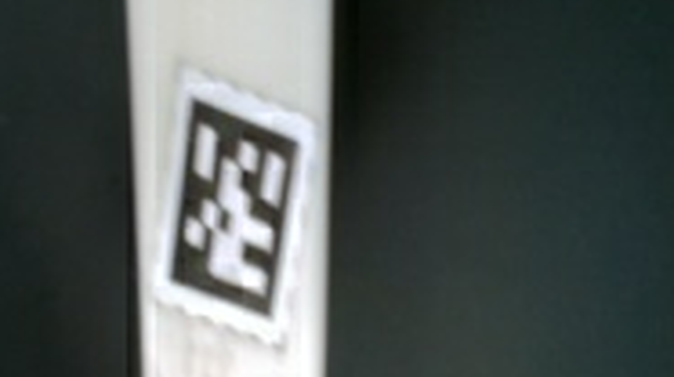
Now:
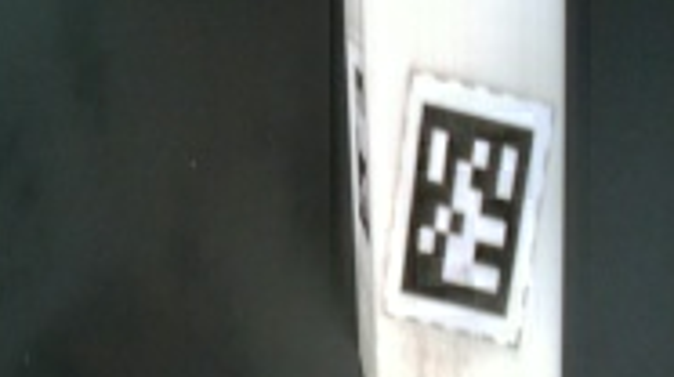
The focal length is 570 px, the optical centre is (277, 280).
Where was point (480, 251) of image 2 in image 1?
[248, 252]
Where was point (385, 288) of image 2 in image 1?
[153, 276]
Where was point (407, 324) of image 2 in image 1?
[175, 314]
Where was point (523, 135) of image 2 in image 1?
[288, 145]
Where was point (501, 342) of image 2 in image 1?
[267, 342]
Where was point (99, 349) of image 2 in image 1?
out of view
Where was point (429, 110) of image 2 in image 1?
[198, 106]
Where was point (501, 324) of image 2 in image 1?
[267, 324]
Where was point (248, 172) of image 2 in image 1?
[59, 135]
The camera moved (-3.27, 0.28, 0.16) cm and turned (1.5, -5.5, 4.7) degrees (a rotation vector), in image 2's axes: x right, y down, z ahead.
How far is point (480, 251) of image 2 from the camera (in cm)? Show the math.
Match in image 1: (248, 252)
Lens distortion: small, but non-square pixels can throw off triangulation
Depth by eye ≈ 10.5 cm
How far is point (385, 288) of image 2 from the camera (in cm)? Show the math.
Match in image 1: (153, 276)
Lens distortion: small
Without the rotation = (153, 276) rotated by (-1.5, 5.5, -4.7) degrees = (210, 299)
Parallax in x = 210 - 385 = -175 px
Pixels from centre = 210 - 277 = -67 px
Depth = (focal length · move right - pixels from centre · move ahead) / parallax = (570 · (-3.27) - (-67) · 0.16) / (-175) = (-1863.9 - (-10.72)) / (-175) = -1853.18 / (-175) = 10.6 cm
